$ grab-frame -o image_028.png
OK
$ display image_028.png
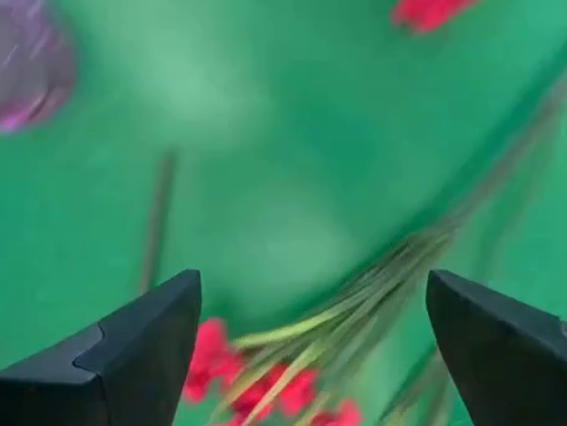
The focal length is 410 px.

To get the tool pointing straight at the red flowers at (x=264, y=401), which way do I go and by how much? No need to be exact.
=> 22 mm left; 114 mm down
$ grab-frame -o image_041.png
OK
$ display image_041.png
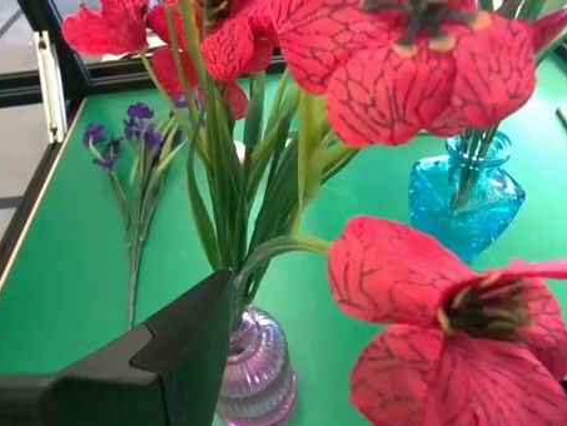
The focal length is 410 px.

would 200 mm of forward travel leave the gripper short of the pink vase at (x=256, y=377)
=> no
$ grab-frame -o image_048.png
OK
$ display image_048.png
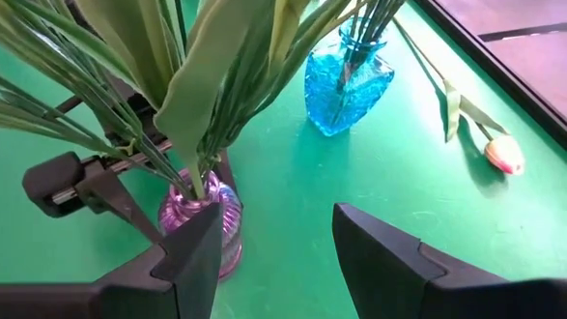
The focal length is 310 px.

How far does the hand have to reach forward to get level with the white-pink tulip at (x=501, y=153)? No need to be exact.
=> about 239 mm
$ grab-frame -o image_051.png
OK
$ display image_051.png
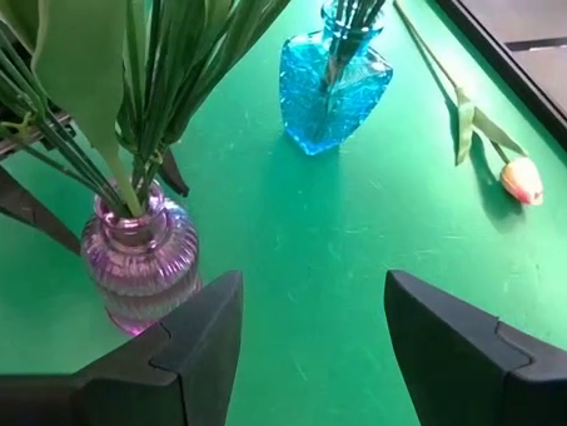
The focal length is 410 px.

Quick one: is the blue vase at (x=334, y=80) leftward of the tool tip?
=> no
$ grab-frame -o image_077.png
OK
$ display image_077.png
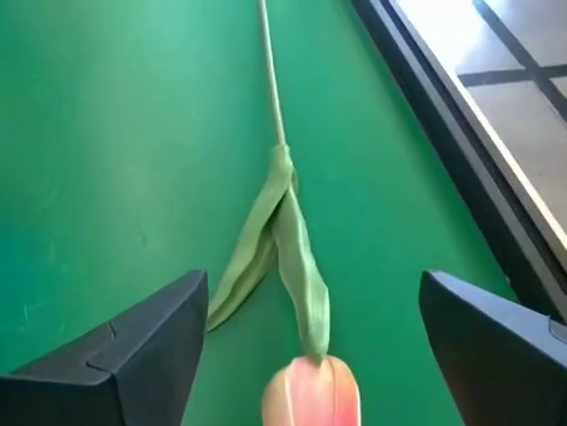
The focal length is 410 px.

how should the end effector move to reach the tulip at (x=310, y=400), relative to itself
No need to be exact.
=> 2 mm left; 42 mm down; 5 mm forward
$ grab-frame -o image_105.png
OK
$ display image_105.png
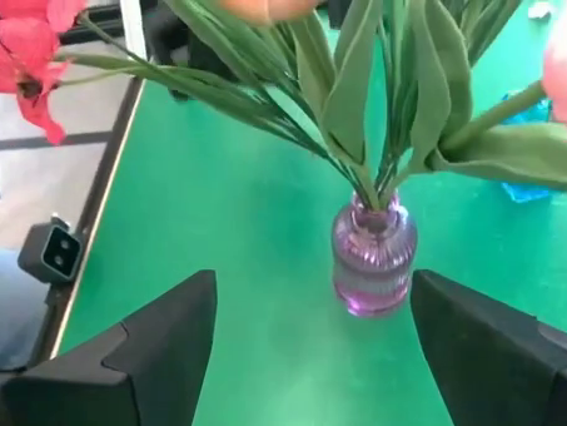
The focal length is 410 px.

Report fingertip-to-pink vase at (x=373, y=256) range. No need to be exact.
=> about 170 mm
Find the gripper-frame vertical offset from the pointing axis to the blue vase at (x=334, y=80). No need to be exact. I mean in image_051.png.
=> 49 mm up
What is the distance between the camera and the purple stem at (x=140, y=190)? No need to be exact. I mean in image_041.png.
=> about 470 mm
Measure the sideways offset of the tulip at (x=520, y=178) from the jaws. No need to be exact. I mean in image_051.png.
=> 208 mm right
